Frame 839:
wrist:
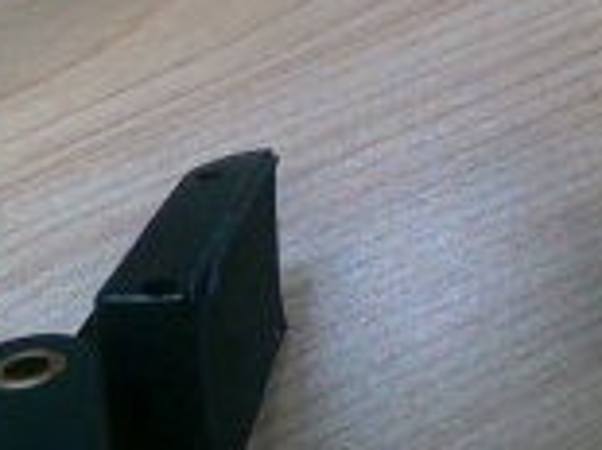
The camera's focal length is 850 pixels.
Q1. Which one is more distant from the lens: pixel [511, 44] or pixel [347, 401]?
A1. Pixel [511, 44].

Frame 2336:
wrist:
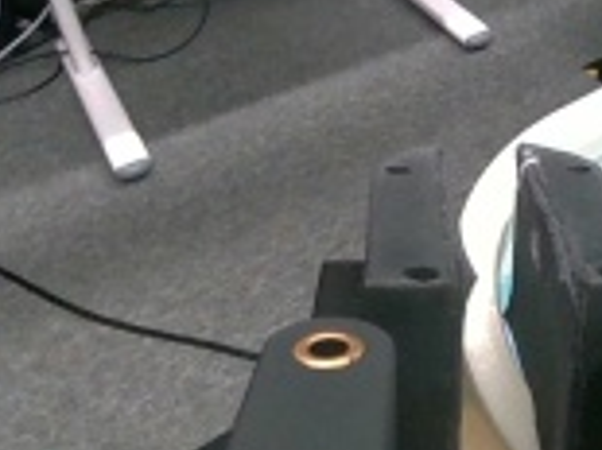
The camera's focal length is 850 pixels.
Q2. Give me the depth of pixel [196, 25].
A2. 1915mm.

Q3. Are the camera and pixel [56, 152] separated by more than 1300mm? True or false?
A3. True.

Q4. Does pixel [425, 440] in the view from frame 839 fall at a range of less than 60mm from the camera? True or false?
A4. False.

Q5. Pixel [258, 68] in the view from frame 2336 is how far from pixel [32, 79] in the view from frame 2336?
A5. 477mm.

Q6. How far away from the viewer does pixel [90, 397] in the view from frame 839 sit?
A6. 64mm.

